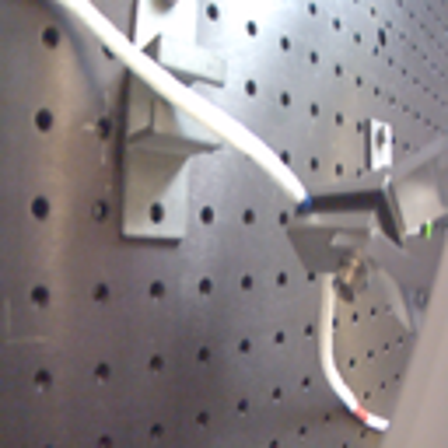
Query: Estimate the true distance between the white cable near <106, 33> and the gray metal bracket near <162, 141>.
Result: 0.036 meters
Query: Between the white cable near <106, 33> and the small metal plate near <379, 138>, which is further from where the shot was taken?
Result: The small metal plate
